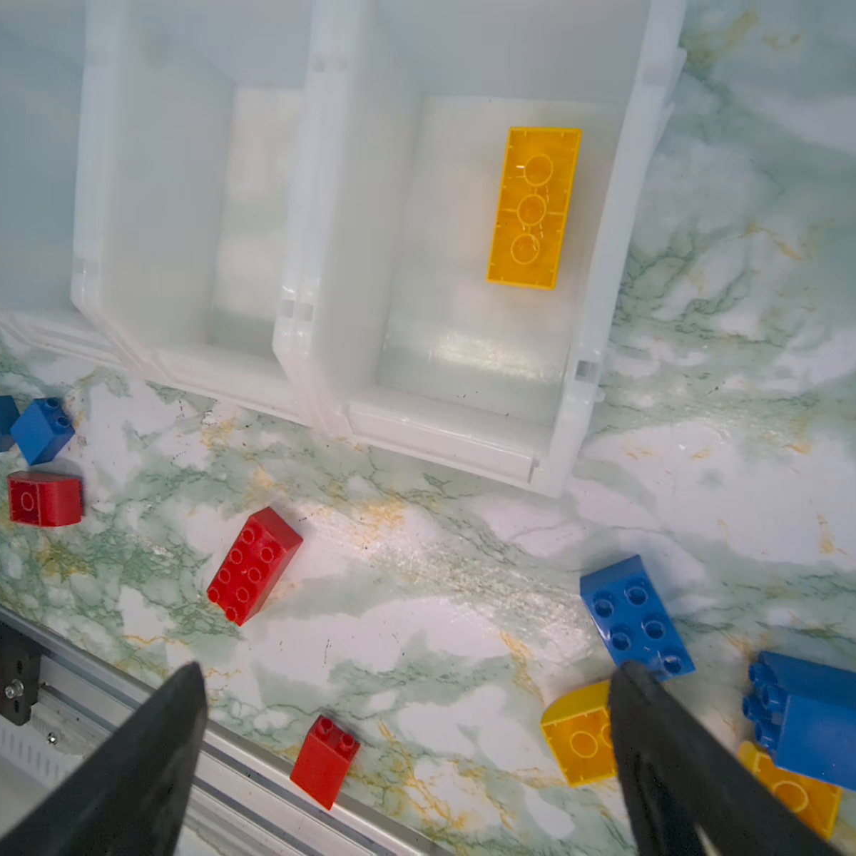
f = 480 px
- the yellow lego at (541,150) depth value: 21.3 centimetres
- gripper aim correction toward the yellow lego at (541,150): 6.3 centimetres right; 9.1 centimetres up
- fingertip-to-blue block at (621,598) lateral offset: 10.3 centimetres right
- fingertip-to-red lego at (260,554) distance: 21.3 centimetres
